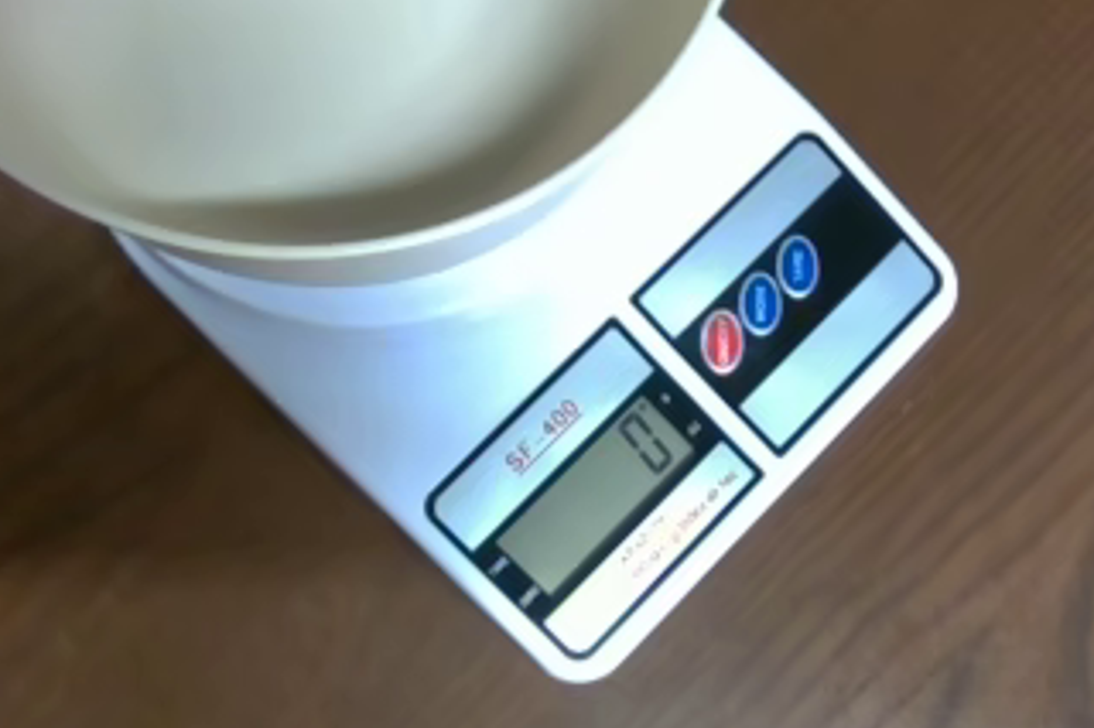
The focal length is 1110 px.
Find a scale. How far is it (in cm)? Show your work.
Position in the image: (579, 394)
Opposite edges: (346, 474), (757, 58)
Size in pixels = √((757 - 346)² + (474 - 58)²) = 585 px
Actual size ≈ 15.1 cm
Distance = focal length · actual size / size in pixels = 1110 · 15.1 / 585 = 28.7 cm
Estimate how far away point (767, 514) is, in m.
0.296
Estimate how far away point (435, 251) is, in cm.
20.2
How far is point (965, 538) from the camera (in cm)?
30.1
